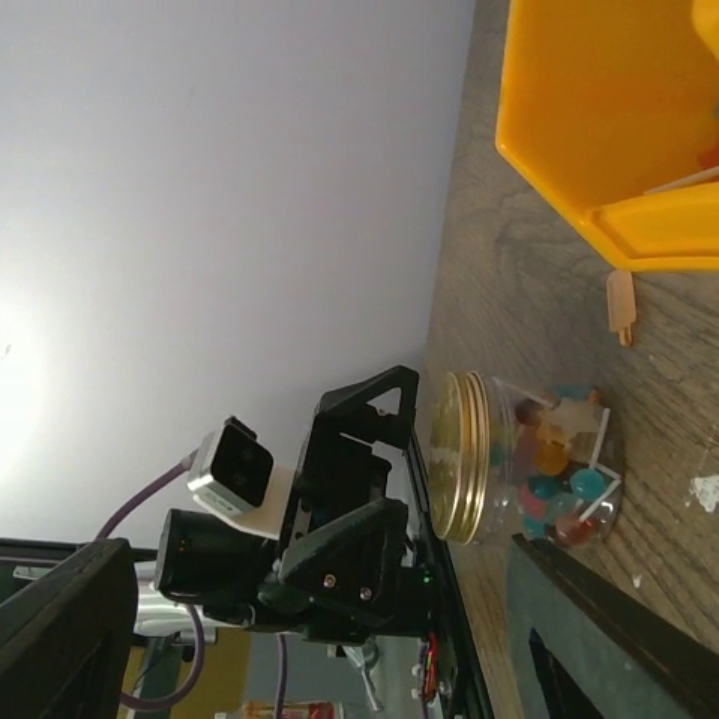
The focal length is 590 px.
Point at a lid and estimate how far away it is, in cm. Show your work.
Position in the image: (460, 424)
Edges: (459, 376), (459, 541)
Size in the image = 541 − 376 = 165 px
Actual size ≈ 7.6 cm
Distance from the camera = focal length × actual size / size in the image = 590 × 7.6 / 165 = 27.2 cm
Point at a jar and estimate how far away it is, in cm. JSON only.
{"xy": [524, 461], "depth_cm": 26.4}
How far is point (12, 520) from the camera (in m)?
0.91
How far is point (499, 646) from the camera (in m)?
0.39
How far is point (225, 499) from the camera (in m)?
0.34
